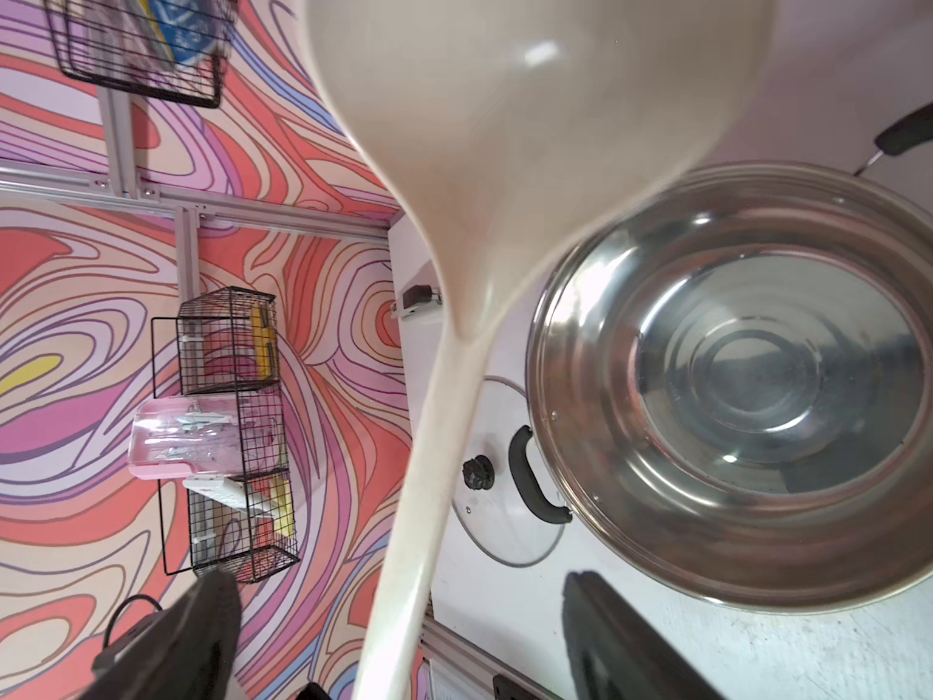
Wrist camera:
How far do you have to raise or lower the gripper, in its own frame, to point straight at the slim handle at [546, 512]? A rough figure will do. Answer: Shift 19 cm down.
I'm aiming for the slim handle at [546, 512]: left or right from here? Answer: Going by the photo, right.
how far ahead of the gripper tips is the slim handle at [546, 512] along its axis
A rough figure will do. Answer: About 21 cm.
